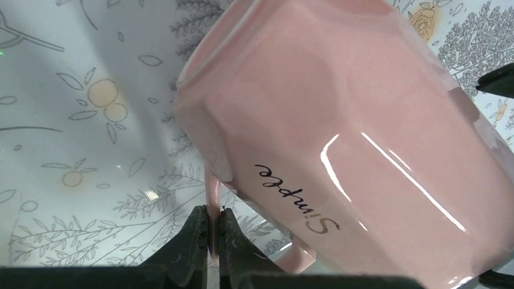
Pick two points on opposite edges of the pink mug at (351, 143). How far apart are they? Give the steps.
True span ≈ 6.8 cm
Opposite edges: (263, 216), (444, 67)
Span in pixels = √((444 − 263)² + (216 − 67)²) = 234 px
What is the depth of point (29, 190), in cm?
13.9
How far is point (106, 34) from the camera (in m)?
0.123
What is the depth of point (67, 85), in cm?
12.6
